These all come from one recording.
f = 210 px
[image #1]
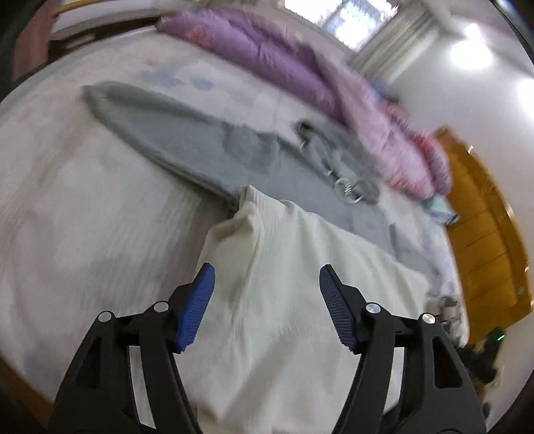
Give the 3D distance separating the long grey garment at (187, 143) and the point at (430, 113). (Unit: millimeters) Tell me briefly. Looks like 2568 mm.
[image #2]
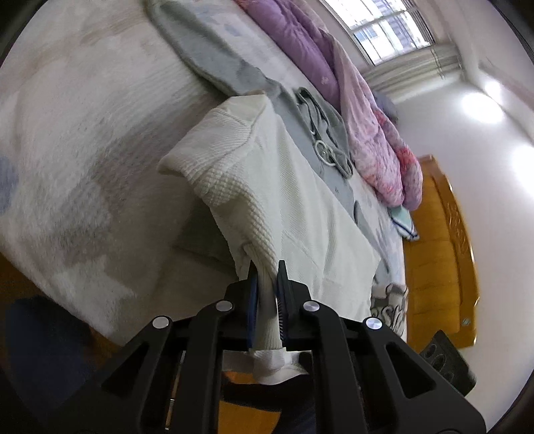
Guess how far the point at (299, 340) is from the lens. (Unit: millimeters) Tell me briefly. 65 mm or so.
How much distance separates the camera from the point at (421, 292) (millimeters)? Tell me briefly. Maybe 1014 mm.
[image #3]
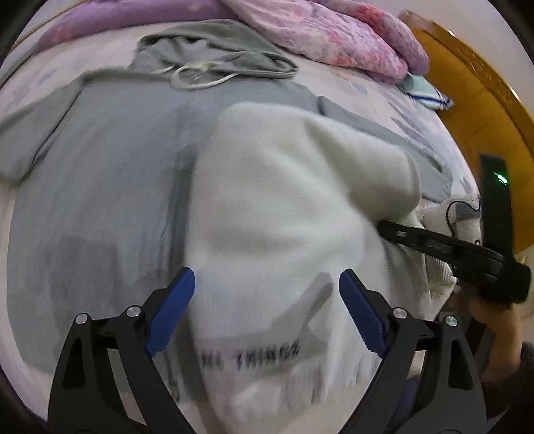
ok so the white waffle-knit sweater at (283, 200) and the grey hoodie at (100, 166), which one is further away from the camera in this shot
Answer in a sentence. The grey hoodie is farther.
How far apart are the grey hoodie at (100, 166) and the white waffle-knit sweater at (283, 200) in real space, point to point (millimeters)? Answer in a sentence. The distance is about 186 mm.
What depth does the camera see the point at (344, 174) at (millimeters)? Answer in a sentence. I'd say 144 mm.
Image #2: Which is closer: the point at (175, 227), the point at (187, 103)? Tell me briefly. the point at (175, 227)
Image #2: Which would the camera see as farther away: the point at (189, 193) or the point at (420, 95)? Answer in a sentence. That would be the point at (420, 95).
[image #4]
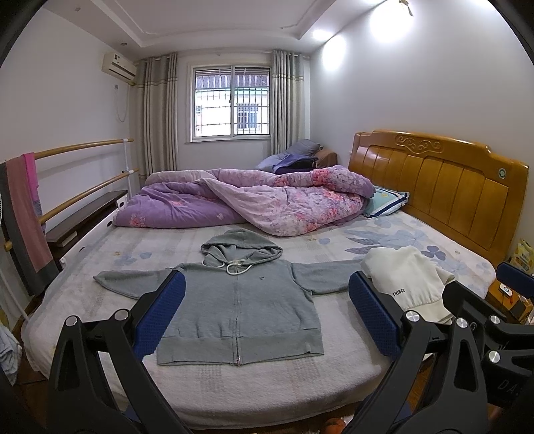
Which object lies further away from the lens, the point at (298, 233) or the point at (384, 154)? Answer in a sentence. The point at (384, 154) is deeper.
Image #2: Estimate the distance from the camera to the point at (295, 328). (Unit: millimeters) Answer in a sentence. I'd say 69 mm.
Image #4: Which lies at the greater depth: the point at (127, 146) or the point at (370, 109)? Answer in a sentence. It's the point at (127, 146).
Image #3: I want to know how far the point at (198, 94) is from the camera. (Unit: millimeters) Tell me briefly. 231 mm from the camera.
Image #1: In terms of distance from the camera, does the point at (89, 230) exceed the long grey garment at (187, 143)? no
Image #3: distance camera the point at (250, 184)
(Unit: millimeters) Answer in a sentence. It's roughly 121 mm from the lens.
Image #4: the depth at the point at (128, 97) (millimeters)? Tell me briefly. About 2414 mm.
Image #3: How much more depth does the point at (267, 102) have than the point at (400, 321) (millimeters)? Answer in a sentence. I'd say 201 mm.
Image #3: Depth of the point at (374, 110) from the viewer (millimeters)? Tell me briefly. Around 414 mm.
